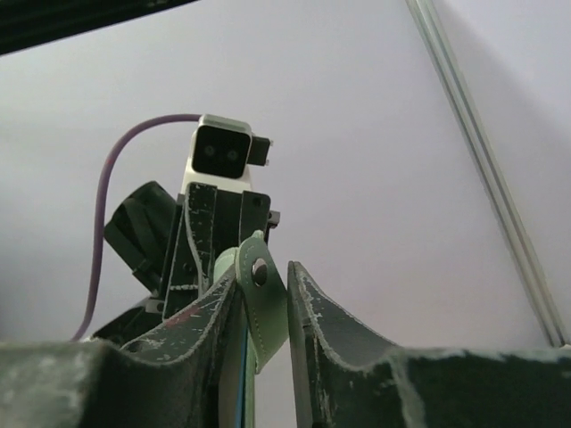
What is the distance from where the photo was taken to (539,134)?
27.91 inches

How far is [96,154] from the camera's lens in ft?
2.244

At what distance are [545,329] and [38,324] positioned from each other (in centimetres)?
100.3

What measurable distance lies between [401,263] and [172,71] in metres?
0.585

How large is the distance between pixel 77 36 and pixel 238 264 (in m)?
0.758

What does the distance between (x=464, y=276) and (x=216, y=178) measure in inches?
26.95

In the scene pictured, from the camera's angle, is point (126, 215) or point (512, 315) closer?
point (126, 215)

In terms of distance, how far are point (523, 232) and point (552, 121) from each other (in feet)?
0.835

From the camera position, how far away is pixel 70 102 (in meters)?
0.684

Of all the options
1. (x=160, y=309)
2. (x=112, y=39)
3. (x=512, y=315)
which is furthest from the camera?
(x=512, y=315)

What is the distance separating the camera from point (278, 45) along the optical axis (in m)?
0.777

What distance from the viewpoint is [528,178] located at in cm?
76.9

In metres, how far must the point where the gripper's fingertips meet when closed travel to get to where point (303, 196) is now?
0.613

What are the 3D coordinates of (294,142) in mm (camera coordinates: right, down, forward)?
(18, -142, 764)

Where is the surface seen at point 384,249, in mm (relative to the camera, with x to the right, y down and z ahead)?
(200, 71, 784)

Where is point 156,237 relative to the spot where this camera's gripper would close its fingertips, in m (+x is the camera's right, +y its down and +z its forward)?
(-0.110, 0.000, 0.198)

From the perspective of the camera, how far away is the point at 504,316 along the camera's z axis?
82.5 centimetres

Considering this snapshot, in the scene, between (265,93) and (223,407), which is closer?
(223,407)

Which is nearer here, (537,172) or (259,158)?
(259,158)

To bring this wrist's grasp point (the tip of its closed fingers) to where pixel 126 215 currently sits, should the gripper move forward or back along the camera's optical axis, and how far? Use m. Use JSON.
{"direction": "forward", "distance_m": 0.202}

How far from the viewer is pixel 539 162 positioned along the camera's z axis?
73.2cm

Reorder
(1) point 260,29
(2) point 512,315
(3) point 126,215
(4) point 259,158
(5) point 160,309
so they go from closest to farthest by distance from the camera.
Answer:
(5) point 160,309 < (4) point 259,158 < (3) point 126,215 < (1) point 260,29 < (2) point 512,315

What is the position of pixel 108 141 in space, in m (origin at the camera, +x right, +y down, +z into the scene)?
(-0.322, -0.132, 0.691)

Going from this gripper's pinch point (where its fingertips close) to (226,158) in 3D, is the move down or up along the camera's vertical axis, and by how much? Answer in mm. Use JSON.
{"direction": "up", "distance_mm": 65}

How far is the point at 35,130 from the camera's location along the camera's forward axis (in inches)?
26.24

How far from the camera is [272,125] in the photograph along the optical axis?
75.8 centimetres

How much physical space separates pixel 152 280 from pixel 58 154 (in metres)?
0.458
